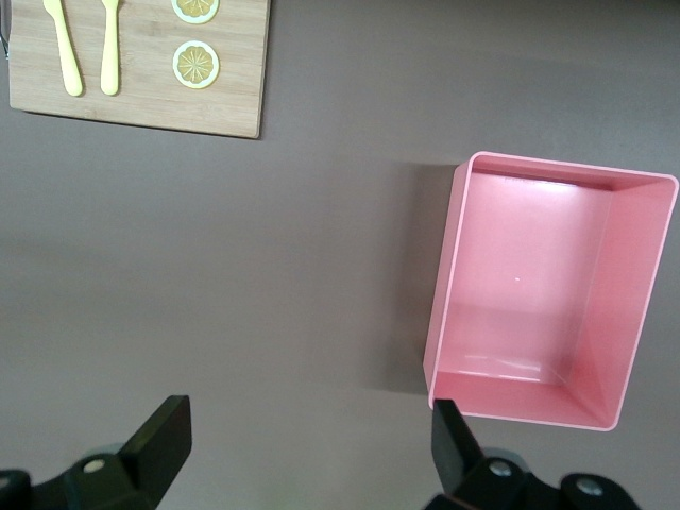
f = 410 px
**Checking: how far is the spot at (x=95, y=295) from my camera right now? Use cm. Digits only.**
60.9

**Estimate how far from the lens the spot at (x=404, y=388) is. Use cm. Digits only.**
62.3

**What's the camera's distance to the spot at (x=50, y=401)? Use cm. Digits only.**
63.9

**Taking 30 cm as the threshold, is the spot at (x=529, y=411) beyond it from the camera?**
Yes.

